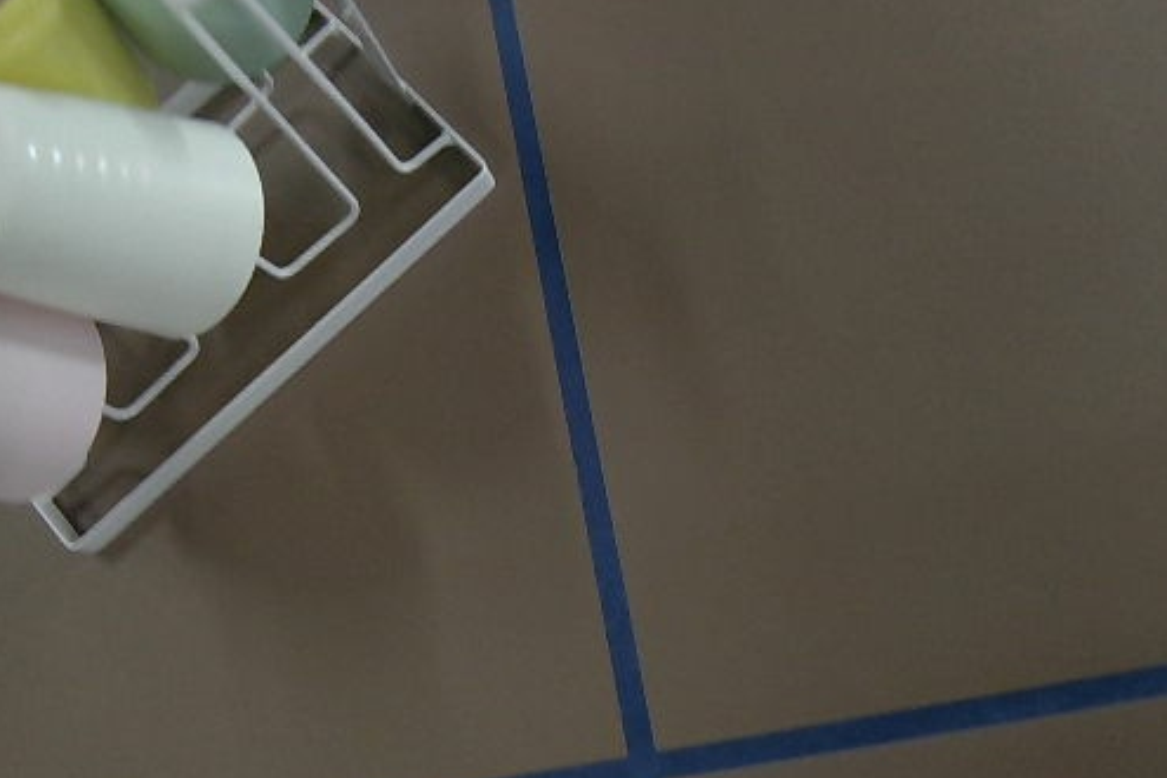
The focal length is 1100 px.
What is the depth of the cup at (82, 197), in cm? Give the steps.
True span ≈ 6.2 cm
Edge pixels: (62, 307), (100, 103)
Span in the image = √((100 − 62)² + (307 − 103)²) = 208 px
Depth = focal length × true span ÷ span in the image = 1100 × 6.2 ÷ 208 = 32.8 cm
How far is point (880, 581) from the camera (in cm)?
38.3
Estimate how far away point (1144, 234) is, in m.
0.392
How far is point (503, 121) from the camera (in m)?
0.450
